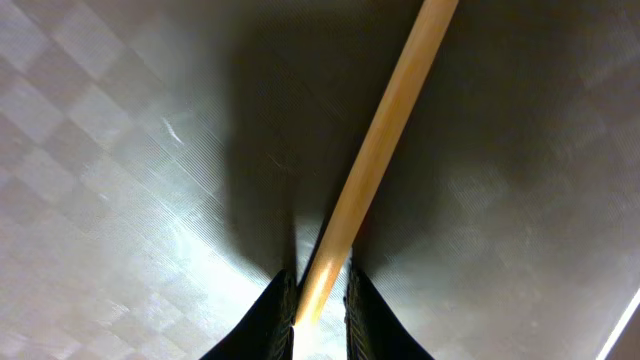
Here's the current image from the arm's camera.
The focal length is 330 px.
If I drew a straight line from the surface at (336, 90) to the surface at (445, 279), how long would it be? (Unit: cm) Roughly is fine.

roughly 6 centimetres

Find the depth of the surface at (326, 297). (Unit: cm) Roughly is fine.

roughly 9 centimetres

The surface at (336, 90): less than 5.5 centimetres from camera? (Y/N)

N

